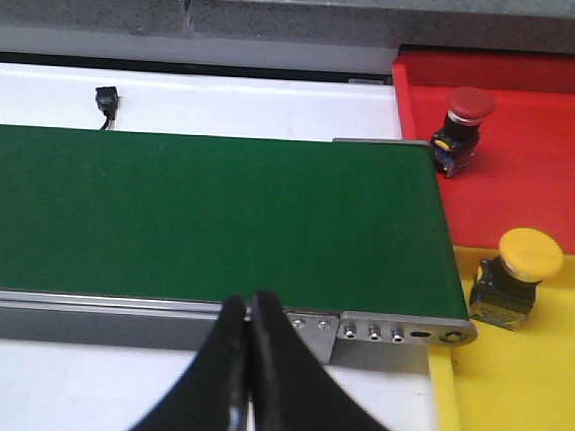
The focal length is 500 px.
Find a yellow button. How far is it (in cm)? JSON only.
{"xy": [530, 253], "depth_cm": 31.8}
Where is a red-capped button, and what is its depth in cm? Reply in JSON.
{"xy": [469, 102], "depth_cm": 41.4}
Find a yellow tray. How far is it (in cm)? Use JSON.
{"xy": [506, 385], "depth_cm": 33.9}
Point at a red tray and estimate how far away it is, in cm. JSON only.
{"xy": [517, 183], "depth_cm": 45.7}
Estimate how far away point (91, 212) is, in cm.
35.2
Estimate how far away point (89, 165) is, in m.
0.38
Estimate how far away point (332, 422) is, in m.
0.07
